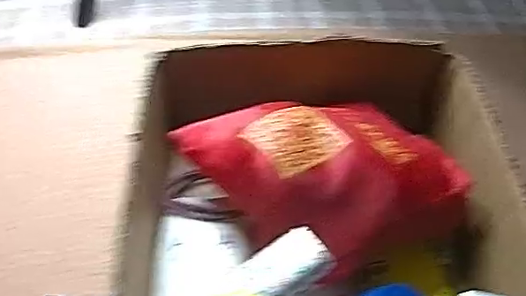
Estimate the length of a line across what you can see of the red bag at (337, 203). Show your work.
Physical size ≈ 7.8 cm
Edge pixels: (296, 103), (361, 262)
Size in pixels = √((361 − 296)² + (262 − 103)²) = 172 px
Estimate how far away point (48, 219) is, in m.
0.293
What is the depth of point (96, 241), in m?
0.283
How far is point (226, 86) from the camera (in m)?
0.296
